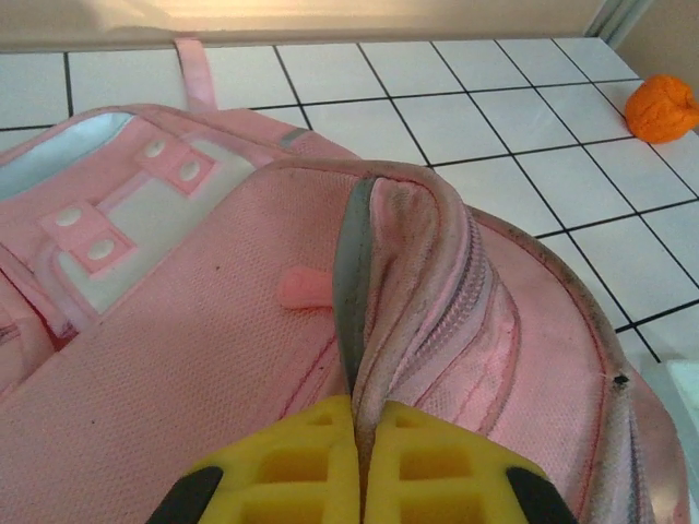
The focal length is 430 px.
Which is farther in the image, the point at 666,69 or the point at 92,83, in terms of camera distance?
the point at 666,69

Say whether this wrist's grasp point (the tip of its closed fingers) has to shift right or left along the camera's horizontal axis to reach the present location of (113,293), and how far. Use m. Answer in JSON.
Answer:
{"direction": "left", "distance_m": 0.123}

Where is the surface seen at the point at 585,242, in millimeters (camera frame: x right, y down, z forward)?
(224, -20, 403)

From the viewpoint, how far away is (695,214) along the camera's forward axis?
0.46 m

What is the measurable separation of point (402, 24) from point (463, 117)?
166 mm

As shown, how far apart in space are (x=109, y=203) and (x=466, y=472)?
260 mm

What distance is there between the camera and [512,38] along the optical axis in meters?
0.61

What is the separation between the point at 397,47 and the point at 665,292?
38.7 centimetres

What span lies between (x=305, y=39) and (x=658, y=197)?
0.43 metres

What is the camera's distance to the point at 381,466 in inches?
2.54

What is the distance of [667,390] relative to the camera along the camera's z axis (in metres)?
0.31

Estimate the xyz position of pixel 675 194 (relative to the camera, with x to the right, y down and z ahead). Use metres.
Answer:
(0.360, -0.076, 0.469)

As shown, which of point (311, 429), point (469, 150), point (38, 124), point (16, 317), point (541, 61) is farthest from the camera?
point (541, 61)

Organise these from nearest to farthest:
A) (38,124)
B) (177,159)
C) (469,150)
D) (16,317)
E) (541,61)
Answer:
(16,317) < (177,159) < (38,124) < (469,150) < (541,61)

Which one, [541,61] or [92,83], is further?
[541,61]

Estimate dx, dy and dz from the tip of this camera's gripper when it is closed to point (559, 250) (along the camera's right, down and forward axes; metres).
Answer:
(0.192, -0.047, 0.297)

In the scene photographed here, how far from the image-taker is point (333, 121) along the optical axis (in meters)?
0.42

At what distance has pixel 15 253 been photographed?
0.23 m

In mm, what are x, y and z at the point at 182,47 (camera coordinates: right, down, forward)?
(-167, -220, 435)

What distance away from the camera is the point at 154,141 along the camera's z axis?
287 mm

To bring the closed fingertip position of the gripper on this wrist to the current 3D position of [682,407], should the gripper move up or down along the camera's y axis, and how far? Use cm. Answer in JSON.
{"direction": "down", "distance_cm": 6.8}

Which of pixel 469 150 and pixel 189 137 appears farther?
pixel 469 150

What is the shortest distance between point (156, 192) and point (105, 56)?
24.1cm

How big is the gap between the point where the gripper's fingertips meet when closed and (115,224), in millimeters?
213

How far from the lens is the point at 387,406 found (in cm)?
8.6

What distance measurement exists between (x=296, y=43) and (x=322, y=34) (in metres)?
0.04

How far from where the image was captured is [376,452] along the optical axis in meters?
0.07
